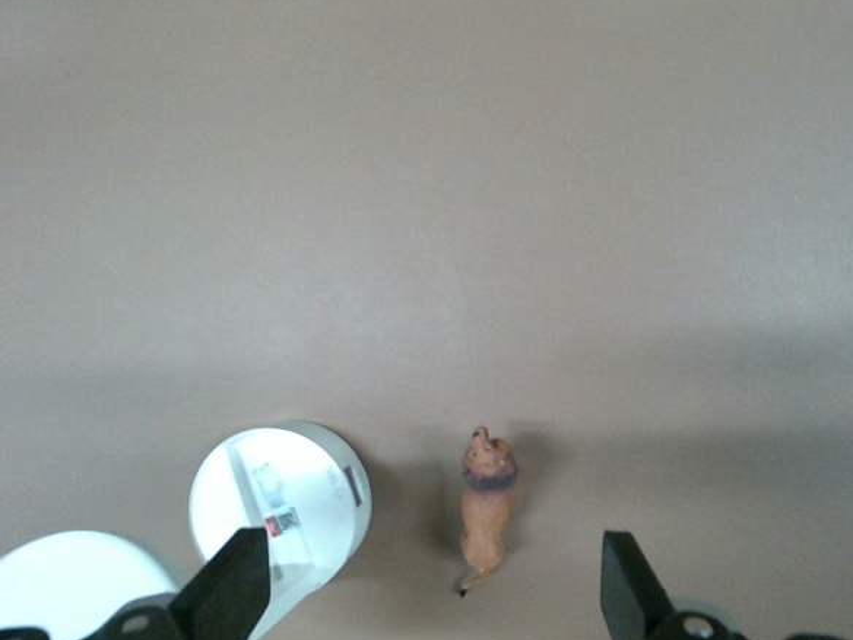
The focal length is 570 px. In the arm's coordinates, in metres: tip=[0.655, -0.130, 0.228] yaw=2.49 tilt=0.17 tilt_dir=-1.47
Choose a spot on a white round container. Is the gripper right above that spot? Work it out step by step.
White round container: pixel (300, 512)
Going straight down, the gripper lands at: (486, 470)
Gap right in the image ≈ -0.129 m
Gap up in the image ≈ -0.037 m
Image right, in the arm's axes = (cos(yaw), sin(yaw)) = (cos(2.49), sin(2.49)) = (-0.795, 0.606)
Image up, in the arm's axes = (-sin(yaw), cos(yaw)) = (-0.606, -0.795)
Move = gap right × image right + gap up × image up = -0.129 × (-0.795, 0.606) + (-0.037) × (-0.606, -0.795) = (0.125, -0.049) m
Target = tip + move = (0.655, -0.130) + (0.125, -0.049) = (0.780, -0.179) m
Length of the move = √(0.125² + (-0.049)²) = 0.134 m
Lined up (within 0.02 m)? 0.134 ≥ 0.02, so no
